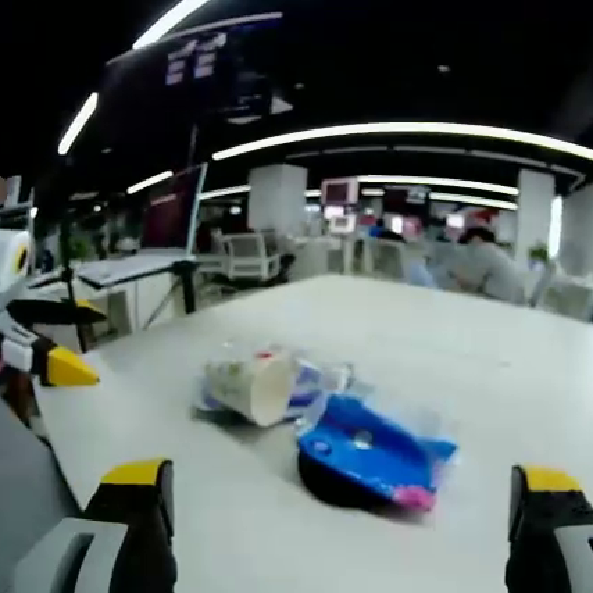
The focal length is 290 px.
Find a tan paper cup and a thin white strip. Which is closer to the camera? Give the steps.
Tan paper cup: pixel (254, 388), depth ≈ 28.6 cm
Thin white strip: pixel (389, 127), depth ≈ 348.4 cm
Depths: 28.6 < 348.4
Answer: tan paper cup
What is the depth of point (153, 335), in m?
0.555
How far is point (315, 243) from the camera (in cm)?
364.1
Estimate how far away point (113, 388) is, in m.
0.353
